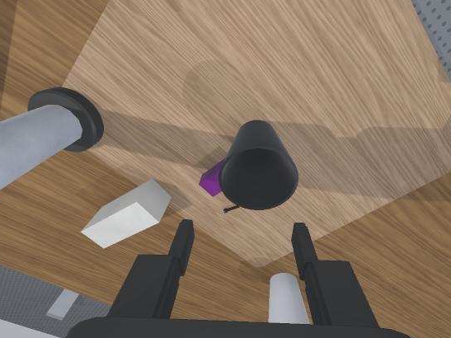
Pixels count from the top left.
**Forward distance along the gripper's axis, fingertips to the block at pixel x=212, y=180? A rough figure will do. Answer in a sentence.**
The along-axis distance from the fingertips to the block at pixel x=212, y=180 works out to 17 cm.

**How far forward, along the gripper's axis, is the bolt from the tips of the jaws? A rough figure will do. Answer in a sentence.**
Moving straight along its axis, the tool tip reaches the level of the bolt after 19 cm.

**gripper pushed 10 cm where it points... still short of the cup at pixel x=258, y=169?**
yes

